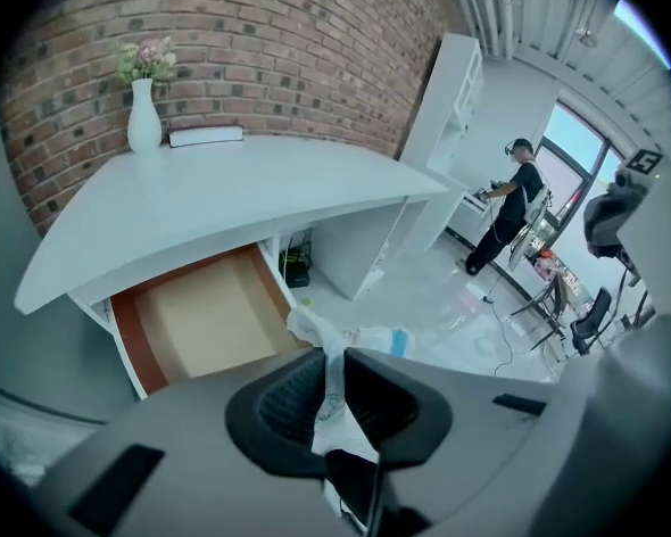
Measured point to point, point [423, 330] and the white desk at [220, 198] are 1.293 m apart.
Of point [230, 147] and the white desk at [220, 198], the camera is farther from point [230, 147].
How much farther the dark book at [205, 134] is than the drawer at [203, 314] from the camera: 0.047 m.
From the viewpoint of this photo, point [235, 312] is 0.342 m away.
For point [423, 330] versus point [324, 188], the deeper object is point [423, 330].
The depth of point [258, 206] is 0.215 m.
